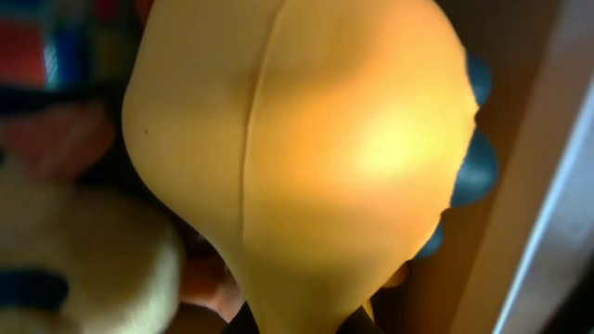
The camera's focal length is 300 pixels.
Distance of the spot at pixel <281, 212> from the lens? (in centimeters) The spot at pixel <281, 212> sits about 7.1 cm away.
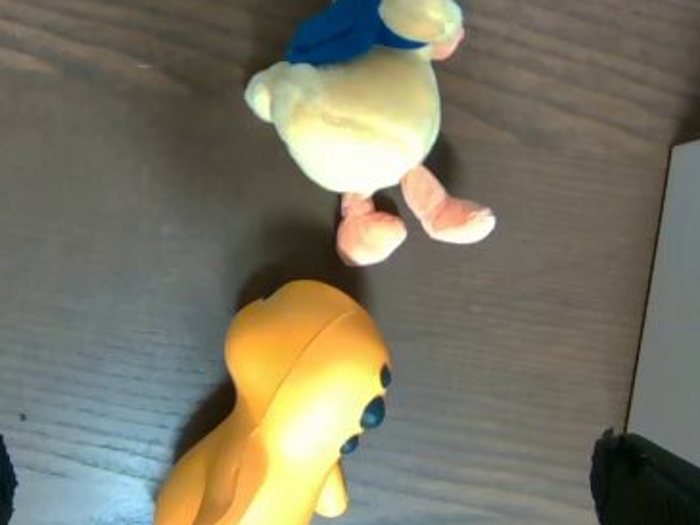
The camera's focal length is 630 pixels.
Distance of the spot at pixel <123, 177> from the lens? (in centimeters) The spot at pixel <123, 177> sits about 27.5 cm away.
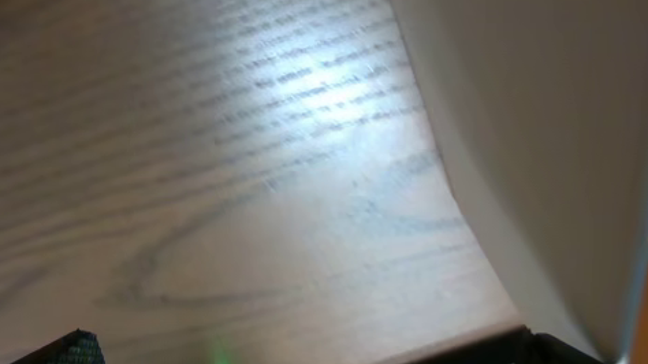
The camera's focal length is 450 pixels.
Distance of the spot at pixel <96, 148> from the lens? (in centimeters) The spot at pixel <96, 148> sits about 14.1 cm away.
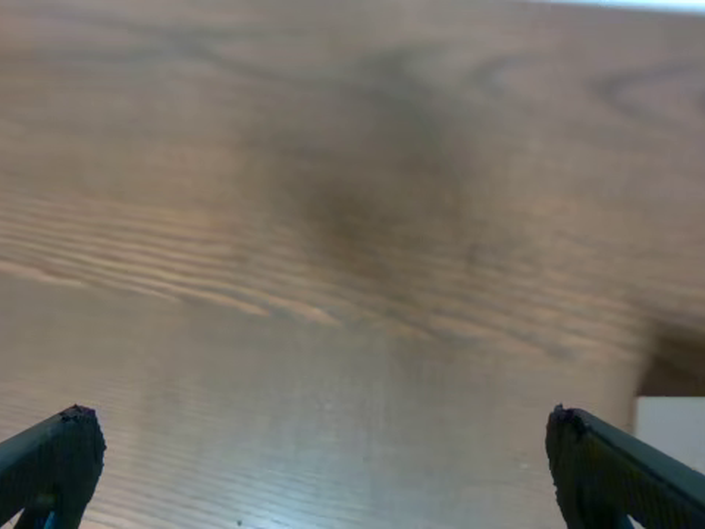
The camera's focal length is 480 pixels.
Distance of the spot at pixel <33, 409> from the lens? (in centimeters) The spot at pixel <33, 409> sits about 36.1 cm away.
